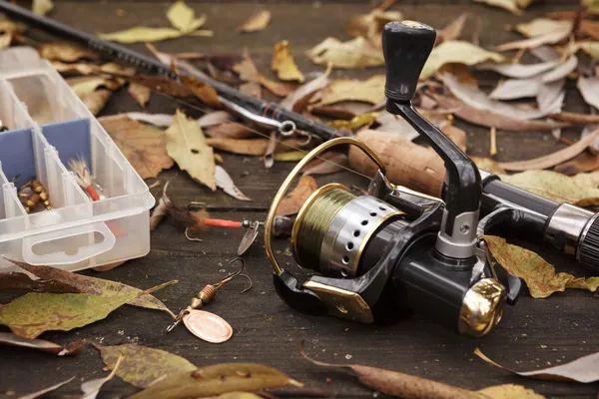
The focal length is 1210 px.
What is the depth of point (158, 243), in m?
0.575
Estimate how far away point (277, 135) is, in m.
0.672
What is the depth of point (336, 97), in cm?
72.0
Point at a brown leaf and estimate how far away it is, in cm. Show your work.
Position in the image: (95, 286)
Endpoints: (11, 260), (173, 314)
Apparent size = √((173 - 11)² + (314 - 260)²) = 171 px
True size ≈ 7.5 cm
Distance = focal length × true size / apparent size = 1210 × 7.5 / 171 = 53.1 cm
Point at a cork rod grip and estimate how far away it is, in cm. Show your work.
Position in the image: (401, 162)
Endpoints: (350, 148), (444, 180)
Apparent size = √((444 - 350)² + (180 - 148)²) = 99 px
True size ≈ 4.9 cm
Distance = focal length × true size / apparent size = 1210 × 4.9 / 99 = 59.9 cm
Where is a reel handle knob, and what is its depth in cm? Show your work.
Position in the image: (405, 57)
Endpoints: (397, 101), (411, 21)
Apparent size = √((411 - 397)² + (101 - 21)²) = 81 px
True size ≈ 3.2 cm
Distance = focal length × true size / apparent size = 1210 × 3.2 / 81 = 47.8 cm
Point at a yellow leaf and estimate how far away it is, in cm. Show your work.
Position in the image: (535, 269)
Endpoints: (484, 239), (593, 291)
Apparent size = √((593 - 484)² + (291 - 239)²) = 121 px
True size ≈ 5.4 cm
Distance = focal length × true size / apparent size = 1210 × 5.4 / 121 = 54.0 cm
